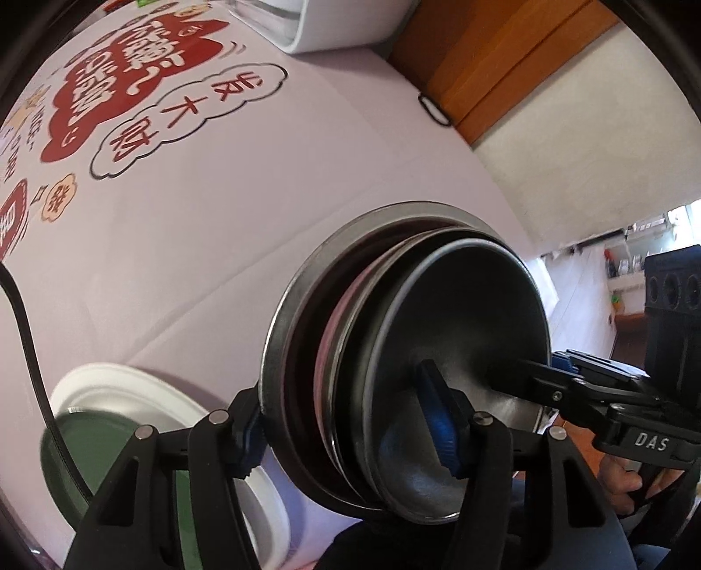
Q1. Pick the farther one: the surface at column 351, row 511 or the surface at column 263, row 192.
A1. surface at column 263, row 192

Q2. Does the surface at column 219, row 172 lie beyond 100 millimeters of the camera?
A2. Yes

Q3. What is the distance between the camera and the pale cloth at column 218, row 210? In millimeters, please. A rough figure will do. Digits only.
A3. 176

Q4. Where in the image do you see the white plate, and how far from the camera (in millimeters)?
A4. column 145, row 394, 131 millimeters

